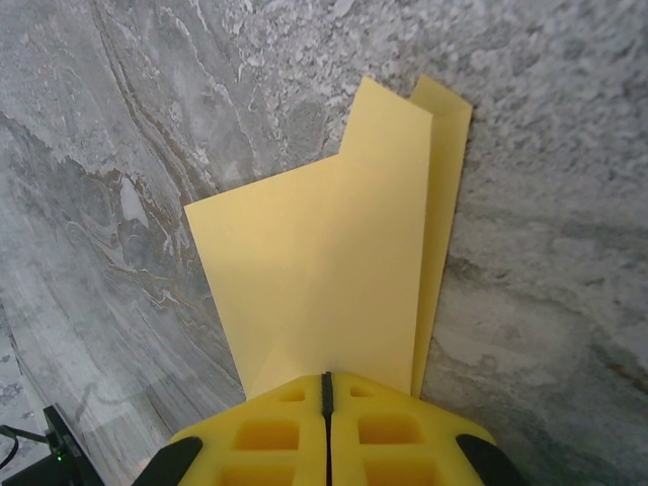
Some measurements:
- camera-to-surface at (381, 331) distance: 3 in
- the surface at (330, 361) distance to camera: 4 in
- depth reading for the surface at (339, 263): 3 in
